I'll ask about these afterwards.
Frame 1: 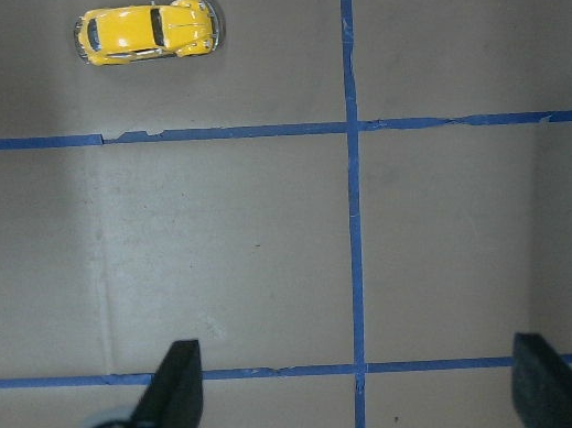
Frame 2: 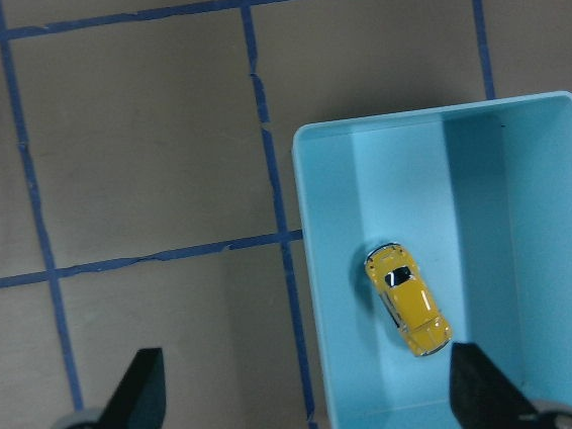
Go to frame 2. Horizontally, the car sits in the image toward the right.
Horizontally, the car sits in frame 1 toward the left.
